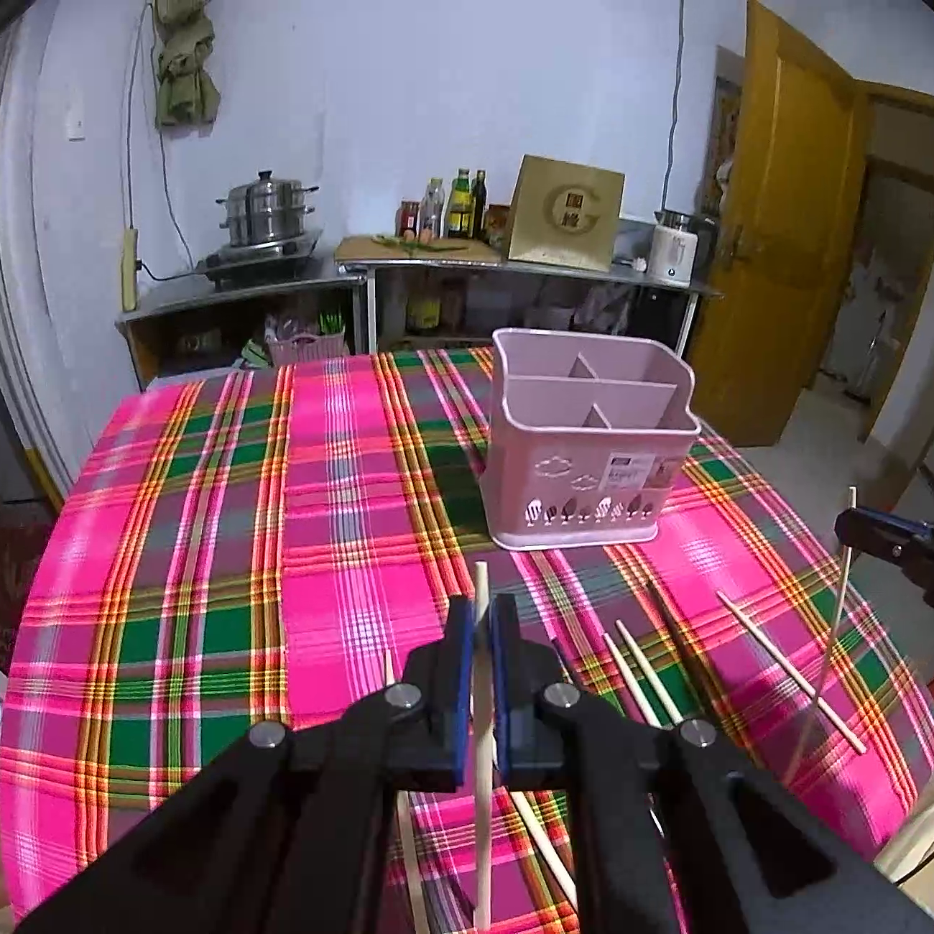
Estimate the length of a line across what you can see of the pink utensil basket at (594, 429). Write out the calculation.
Real size ≈ 17.1 cm
Edges: (583, 545), (599, 334)
Size in pixels = √((599 - 583)² + (545 - 334)²) = 212 px
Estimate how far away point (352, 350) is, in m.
1.166
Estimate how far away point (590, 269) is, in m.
1.121
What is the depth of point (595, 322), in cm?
153.1
